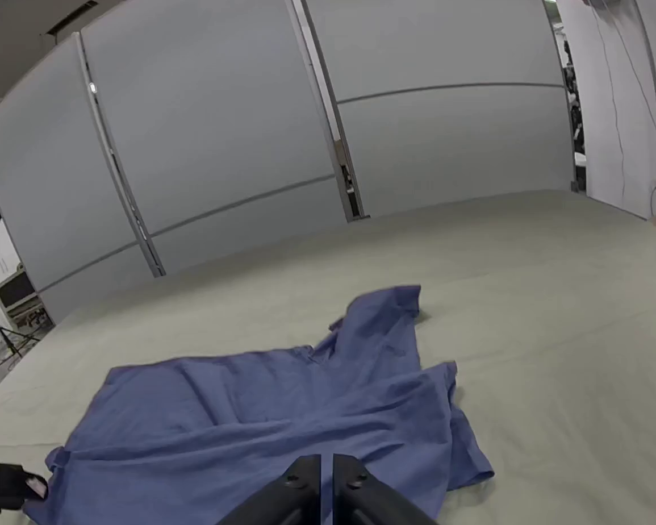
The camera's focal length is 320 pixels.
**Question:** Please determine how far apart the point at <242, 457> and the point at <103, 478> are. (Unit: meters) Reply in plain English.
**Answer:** The distance from the point at <242, 457> to the point at <103, 478> is 0.211 m.

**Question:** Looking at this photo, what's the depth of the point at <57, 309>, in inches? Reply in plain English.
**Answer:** In camera coordinates, the point at <57, 309> has a depth of 61.4 in.

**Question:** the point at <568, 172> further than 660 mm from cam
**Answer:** Yes

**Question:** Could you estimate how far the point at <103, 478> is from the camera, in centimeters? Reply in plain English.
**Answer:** In this image, the depth of the point at <103, 478> is roughly 28.4 cm.

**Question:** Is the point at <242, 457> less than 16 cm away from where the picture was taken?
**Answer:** No

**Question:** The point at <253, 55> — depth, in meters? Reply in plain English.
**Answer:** In this image, the depth of the point at <253, 55> is roughly 1.210 m.

